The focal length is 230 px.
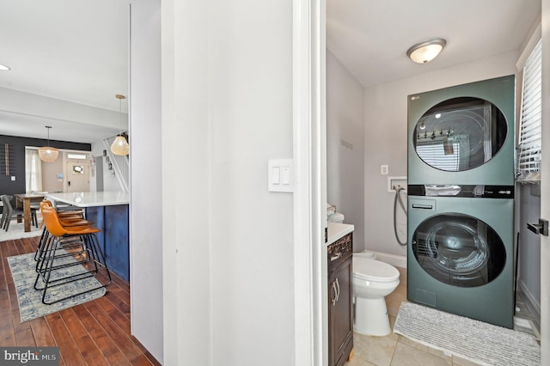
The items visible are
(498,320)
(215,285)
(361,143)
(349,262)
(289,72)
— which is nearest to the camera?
(289,72)

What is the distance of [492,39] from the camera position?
2.07 metres

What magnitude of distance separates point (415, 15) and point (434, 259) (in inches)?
77.8

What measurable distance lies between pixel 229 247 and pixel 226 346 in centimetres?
49

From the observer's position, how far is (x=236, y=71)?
1.03 m

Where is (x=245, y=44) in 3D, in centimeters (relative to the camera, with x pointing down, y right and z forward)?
(-61, -13, 100)

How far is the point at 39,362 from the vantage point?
1.43 meters

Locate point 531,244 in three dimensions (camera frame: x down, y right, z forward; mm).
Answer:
(512, 2137, 1903)

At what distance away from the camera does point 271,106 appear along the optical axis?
3.06 ft

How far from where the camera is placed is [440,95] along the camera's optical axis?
1.88m

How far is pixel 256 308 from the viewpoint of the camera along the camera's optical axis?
0.99 metres

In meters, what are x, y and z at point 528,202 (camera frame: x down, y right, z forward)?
(0.16, 2.15, 1.94)

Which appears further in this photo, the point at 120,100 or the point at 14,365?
the point at 120,100

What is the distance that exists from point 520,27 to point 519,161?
3.66 feet

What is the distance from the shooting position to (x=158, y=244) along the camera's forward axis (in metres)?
1.32

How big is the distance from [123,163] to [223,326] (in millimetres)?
6971

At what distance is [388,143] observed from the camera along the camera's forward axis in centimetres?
296

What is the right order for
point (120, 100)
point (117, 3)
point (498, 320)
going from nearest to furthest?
point (498, 320) < point (117, 3) < point (120, 100)

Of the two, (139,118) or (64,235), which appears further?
(64,235)

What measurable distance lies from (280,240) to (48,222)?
8.42 ft

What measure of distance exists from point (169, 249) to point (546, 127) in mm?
1594

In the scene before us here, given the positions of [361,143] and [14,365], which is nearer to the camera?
[14,365]

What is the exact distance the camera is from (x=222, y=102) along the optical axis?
1.08 m
